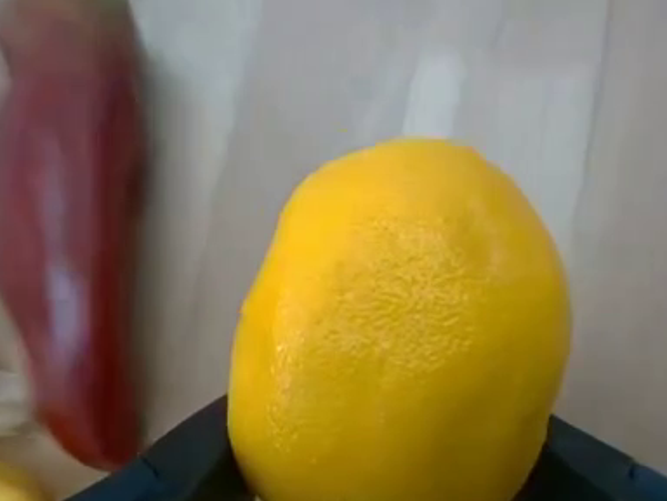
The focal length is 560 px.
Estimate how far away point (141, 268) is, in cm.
15.2
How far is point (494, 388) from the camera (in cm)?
6.9
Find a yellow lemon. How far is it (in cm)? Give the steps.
Pixel: (398, 341)
Endpoints: (231, 364), (563, 364)
Apparent span = 563 - 231 = 332 px
True span ≈ 4.4 cm
Depth = focal length × true span / apparent span = 560 × 4.4 / 332 = 7.4 cm
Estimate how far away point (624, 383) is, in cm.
12.7
